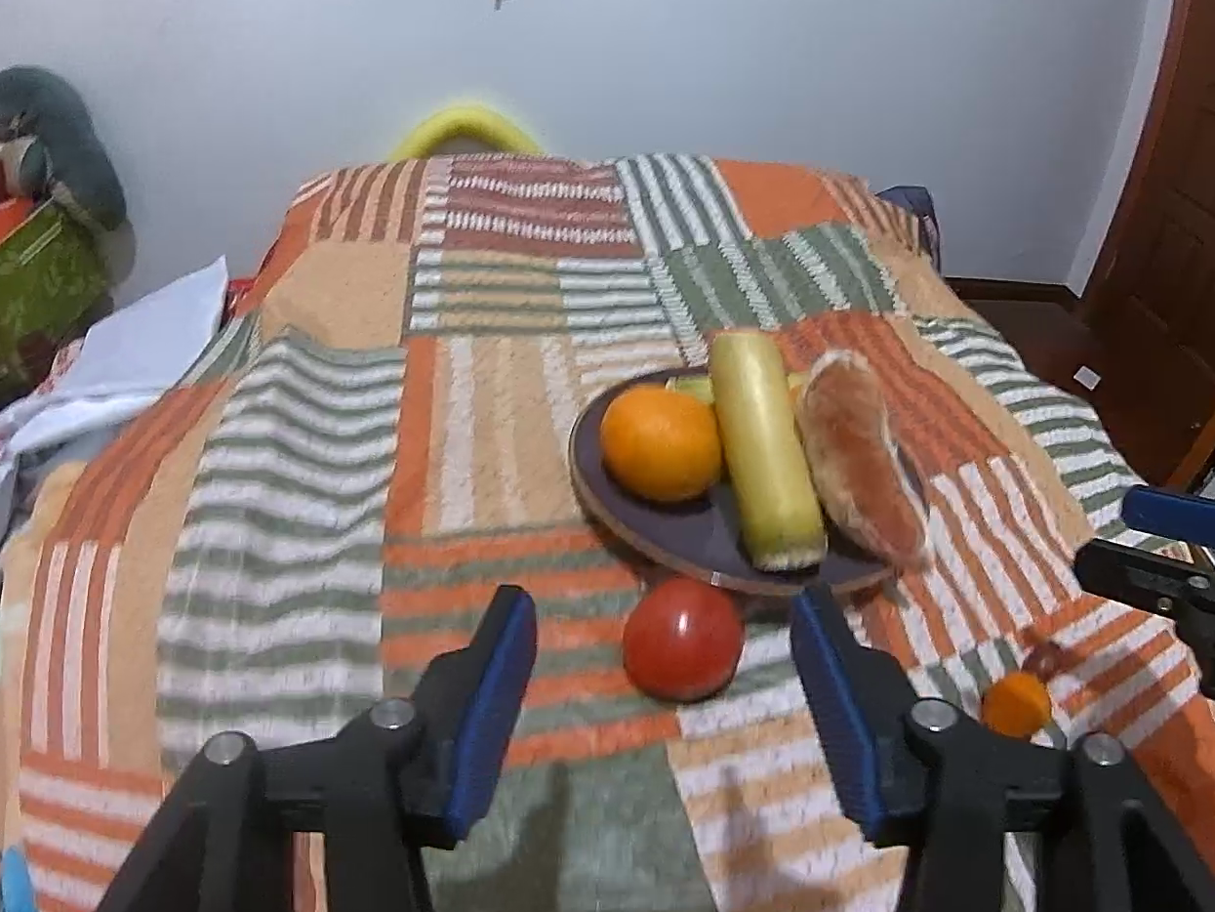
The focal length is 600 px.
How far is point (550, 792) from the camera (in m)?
0.194
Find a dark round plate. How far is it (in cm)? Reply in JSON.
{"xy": [694, 537], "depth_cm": 28.1}
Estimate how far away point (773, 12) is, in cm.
108.2
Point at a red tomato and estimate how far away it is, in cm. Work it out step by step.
Location: (683, 638)
Endpoints: (626, 623), (737, 659)
Size in the image = √((737 − 626)² + (659 − 623)²) = 117 px
Physical size ≈ 4.5 cm
Depth = focal length × physical size ÷ size in the image = 600 × 4.5 ÷ 117 = 23.1 cm
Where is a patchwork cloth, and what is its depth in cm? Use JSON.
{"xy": [667, 898], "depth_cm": 16.6}
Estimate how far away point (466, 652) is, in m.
0.094
